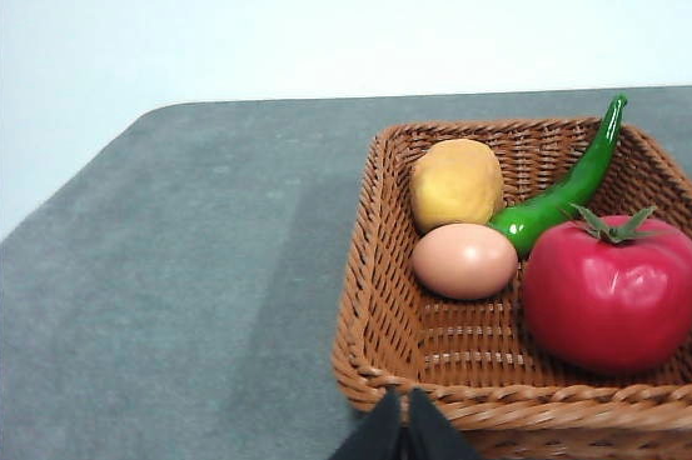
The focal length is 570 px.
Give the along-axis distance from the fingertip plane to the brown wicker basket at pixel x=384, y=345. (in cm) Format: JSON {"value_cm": 12.2}
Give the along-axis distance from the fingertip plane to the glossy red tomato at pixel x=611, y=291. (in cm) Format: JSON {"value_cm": 11.4}
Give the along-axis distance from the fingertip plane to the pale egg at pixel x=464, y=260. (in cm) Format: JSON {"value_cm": 18.4}
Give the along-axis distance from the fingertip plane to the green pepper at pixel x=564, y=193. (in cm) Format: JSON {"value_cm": 26.6}
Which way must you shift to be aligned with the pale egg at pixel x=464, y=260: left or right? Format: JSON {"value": "right"}
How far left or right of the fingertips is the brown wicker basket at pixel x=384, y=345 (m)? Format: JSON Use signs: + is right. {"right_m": -0.010}
